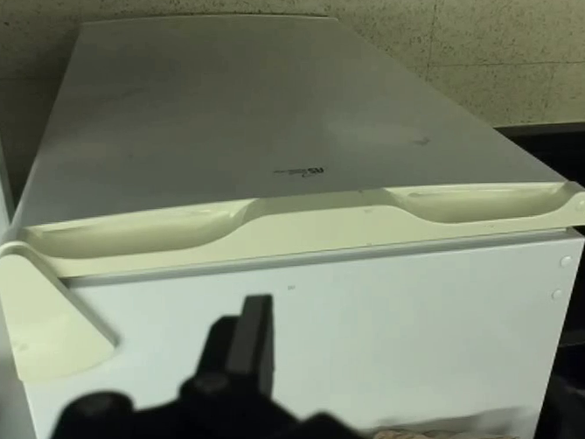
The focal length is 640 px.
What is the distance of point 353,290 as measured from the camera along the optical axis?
43.9cm

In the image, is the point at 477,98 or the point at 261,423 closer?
the point at 261,423

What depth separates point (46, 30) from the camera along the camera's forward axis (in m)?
0.881

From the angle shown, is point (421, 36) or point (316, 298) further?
point (421, 36)

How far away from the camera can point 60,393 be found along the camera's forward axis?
434 mm

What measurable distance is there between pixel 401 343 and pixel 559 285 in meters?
0.129

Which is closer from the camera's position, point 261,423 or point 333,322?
point 261,423

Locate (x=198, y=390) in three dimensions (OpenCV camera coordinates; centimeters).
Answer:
(-1.7, 3.0, 11.3)

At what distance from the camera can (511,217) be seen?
0.445 m

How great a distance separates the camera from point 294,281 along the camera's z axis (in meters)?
0.426

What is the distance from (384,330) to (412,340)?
26mm

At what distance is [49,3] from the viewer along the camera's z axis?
0.867 m

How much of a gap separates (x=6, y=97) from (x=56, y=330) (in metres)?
0.603

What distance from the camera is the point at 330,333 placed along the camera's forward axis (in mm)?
451

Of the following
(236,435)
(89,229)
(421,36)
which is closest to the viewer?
(236,435)

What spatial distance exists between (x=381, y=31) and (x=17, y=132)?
54.5 centimetres

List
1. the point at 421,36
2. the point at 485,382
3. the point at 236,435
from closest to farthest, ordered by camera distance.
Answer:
the point at 236,435, the point at 485,382, the point at 421,36

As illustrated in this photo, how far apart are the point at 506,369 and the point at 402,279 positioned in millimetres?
138

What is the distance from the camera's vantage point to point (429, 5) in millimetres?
973

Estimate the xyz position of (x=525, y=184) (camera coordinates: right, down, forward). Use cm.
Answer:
(16.3, -2.4, 44.1)

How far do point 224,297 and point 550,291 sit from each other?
247mm

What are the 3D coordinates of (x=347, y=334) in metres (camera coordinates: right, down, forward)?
(0.040, 0.083, 0.455)

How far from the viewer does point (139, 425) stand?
10.8 cm
